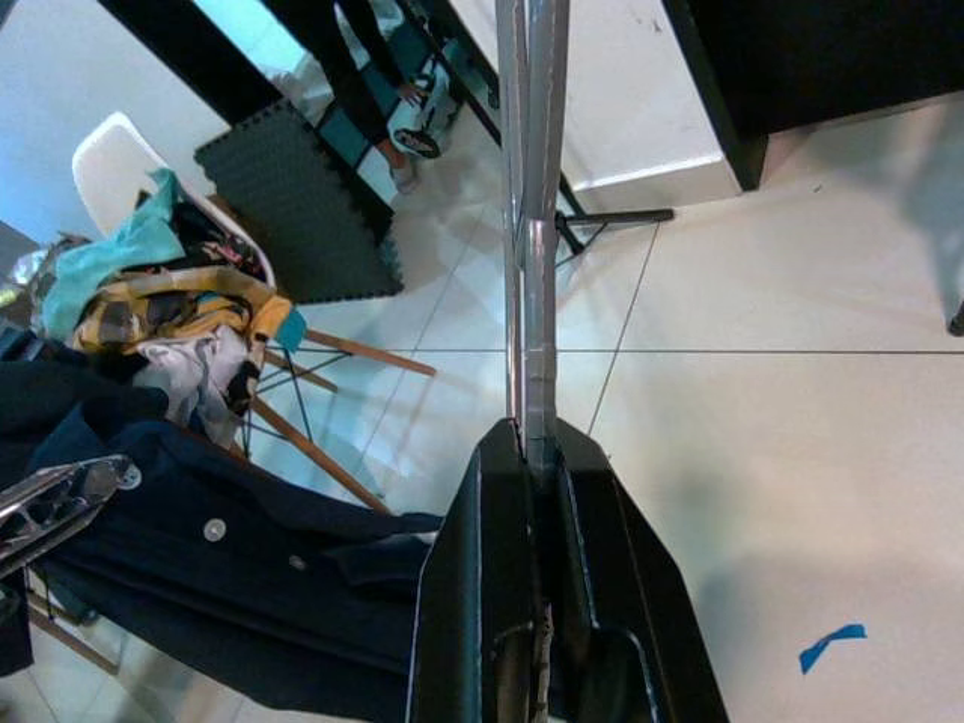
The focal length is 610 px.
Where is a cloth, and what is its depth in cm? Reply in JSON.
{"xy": [145, 240], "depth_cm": 98.2}
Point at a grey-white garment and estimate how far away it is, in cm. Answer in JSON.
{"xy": [196, 369], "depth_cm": 92.1}
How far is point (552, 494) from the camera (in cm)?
8.1
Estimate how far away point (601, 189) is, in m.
1.218
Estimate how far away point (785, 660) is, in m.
0.723
